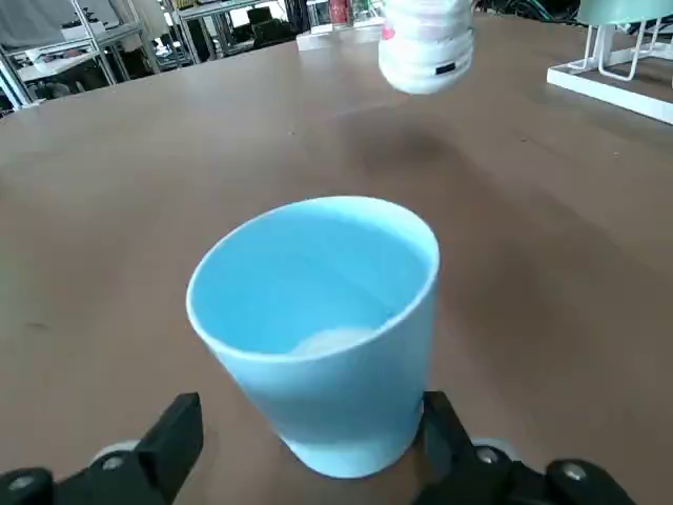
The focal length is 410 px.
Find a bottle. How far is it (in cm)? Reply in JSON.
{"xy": [426, 46], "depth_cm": 25.1}
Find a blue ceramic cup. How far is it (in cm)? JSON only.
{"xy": [311, 299], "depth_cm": 16.6}
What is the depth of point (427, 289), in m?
0.106
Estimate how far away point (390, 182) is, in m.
0.335
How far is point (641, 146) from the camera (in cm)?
30.8
